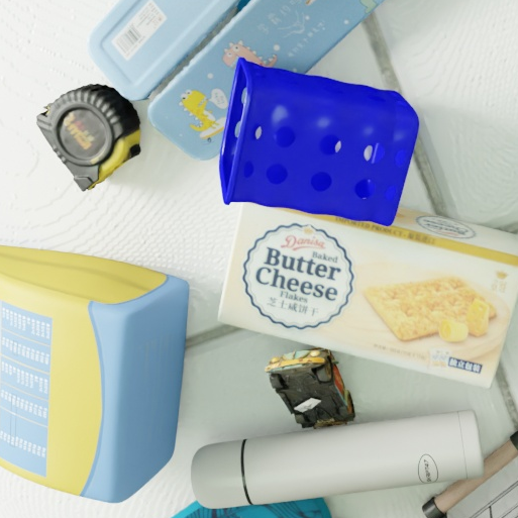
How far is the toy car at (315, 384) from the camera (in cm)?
70.3
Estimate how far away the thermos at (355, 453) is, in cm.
72.0
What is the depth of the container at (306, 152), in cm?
62.1
